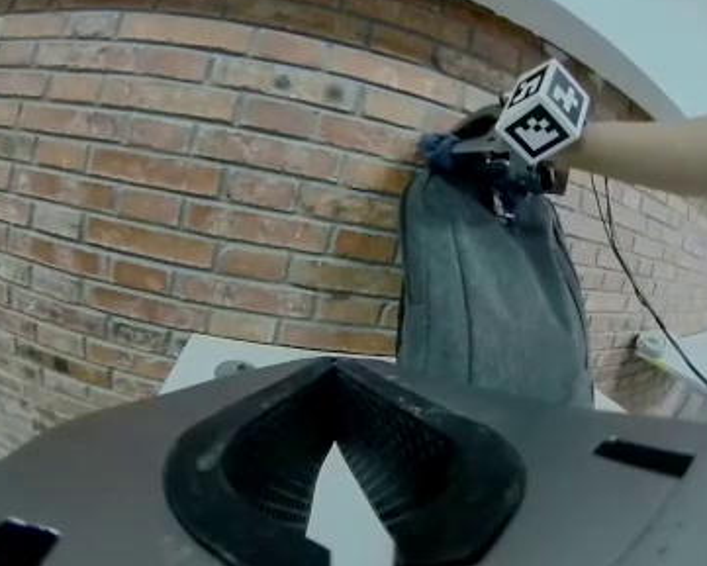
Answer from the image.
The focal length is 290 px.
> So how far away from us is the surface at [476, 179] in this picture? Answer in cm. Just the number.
42.5
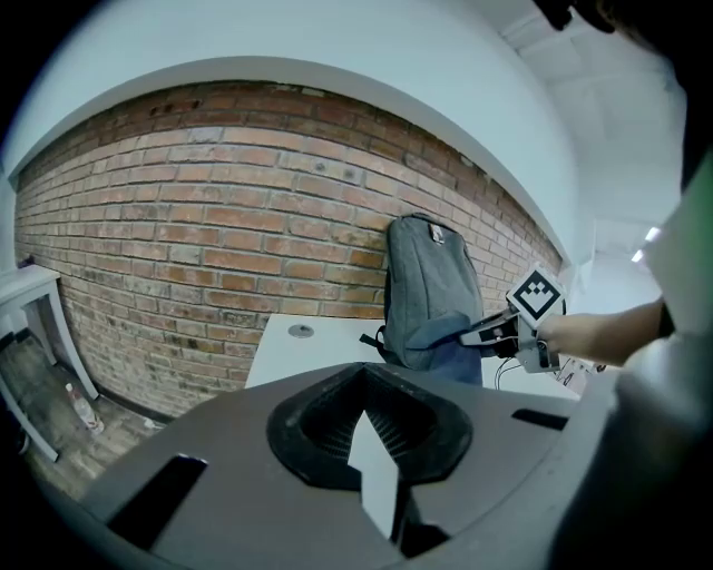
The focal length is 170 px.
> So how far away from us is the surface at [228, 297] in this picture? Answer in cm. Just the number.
42.0
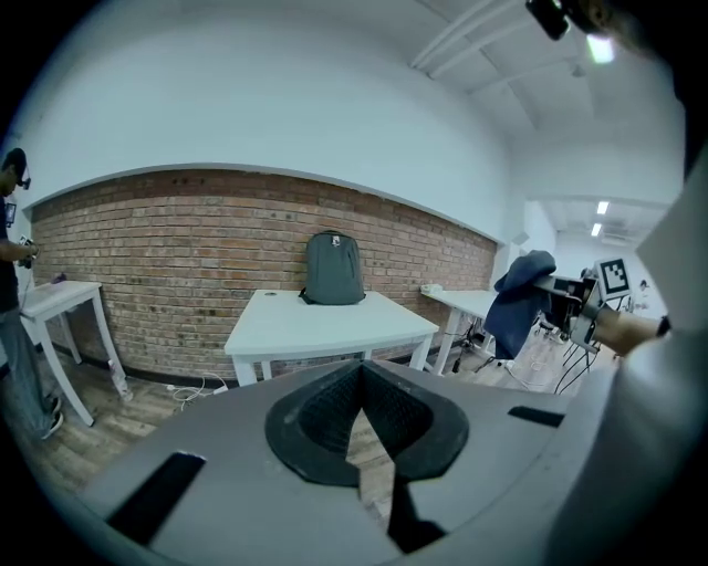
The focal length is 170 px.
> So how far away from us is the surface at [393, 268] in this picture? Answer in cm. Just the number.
125.8
